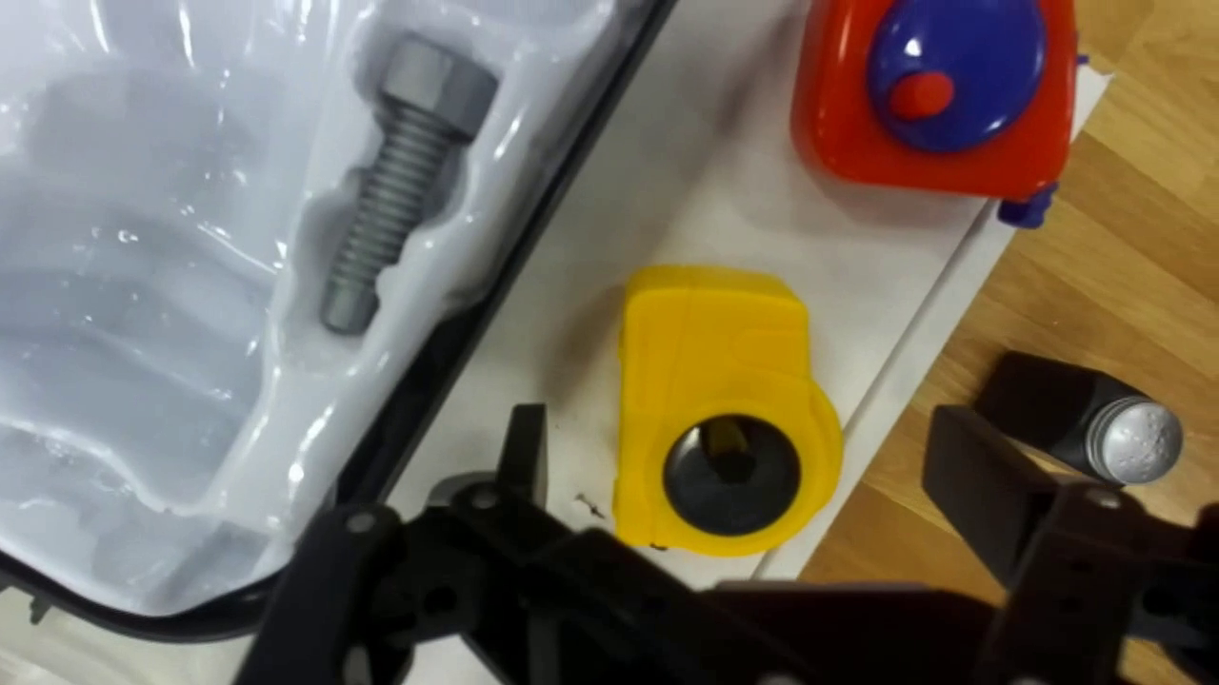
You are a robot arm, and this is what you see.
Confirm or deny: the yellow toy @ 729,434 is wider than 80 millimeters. No
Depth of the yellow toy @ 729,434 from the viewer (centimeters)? Approx. 14.7 centimeters
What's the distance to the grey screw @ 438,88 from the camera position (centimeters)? Approx. 11.5 centimeters
